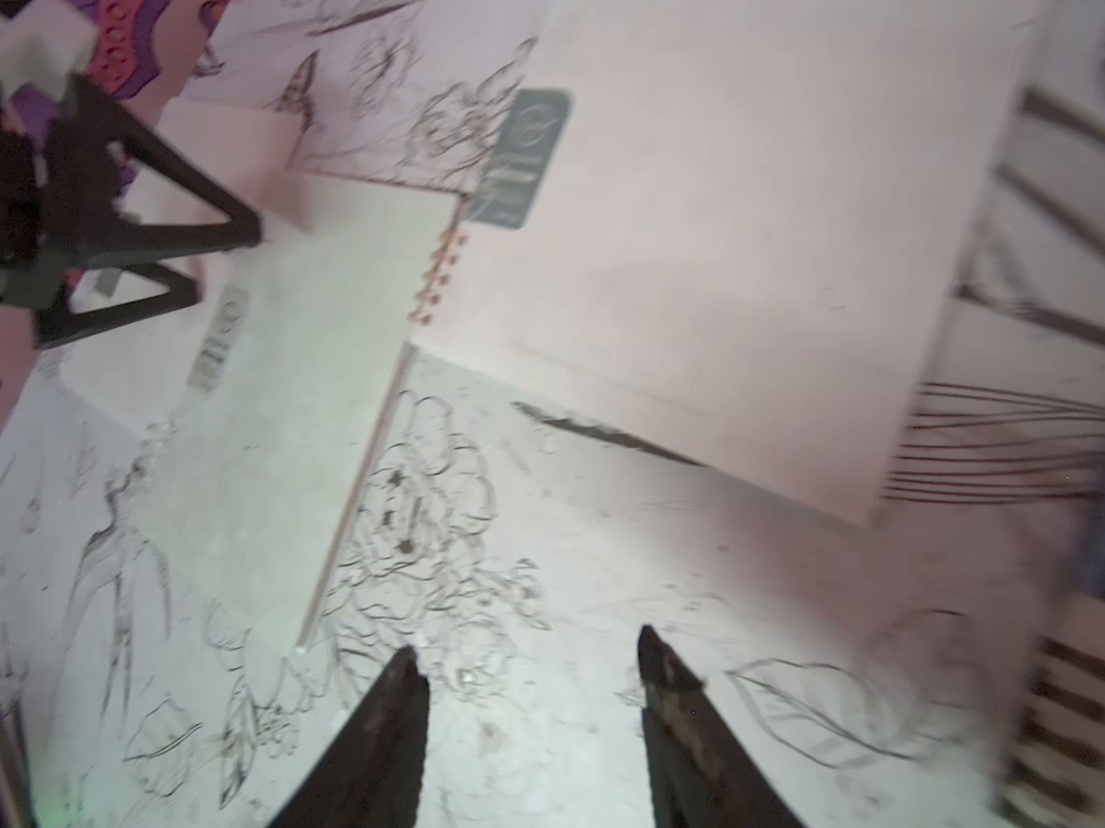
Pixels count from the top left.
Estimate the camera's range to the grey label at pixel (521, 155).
about 0.225 metres
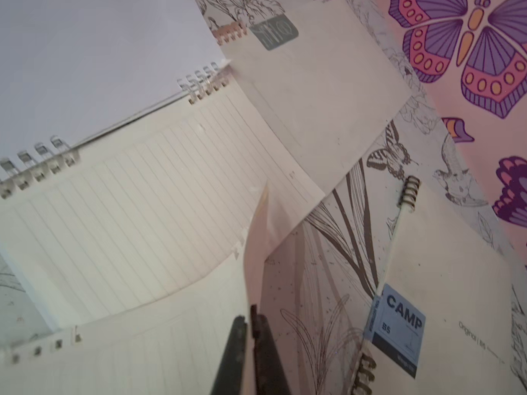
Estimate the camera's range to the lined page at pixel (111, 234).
about 0.174 metres
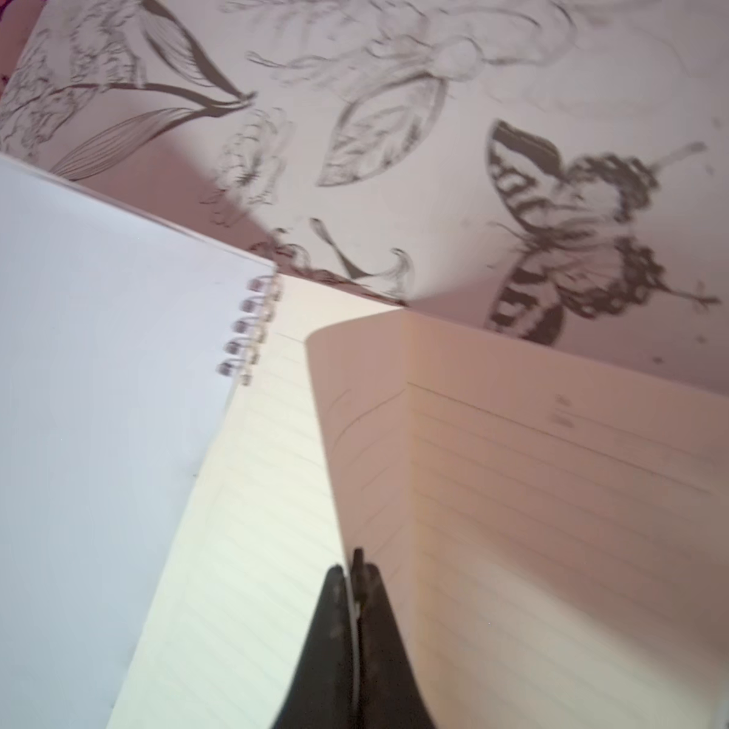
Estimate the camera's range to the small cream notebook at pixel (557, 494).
about 0.130 metres
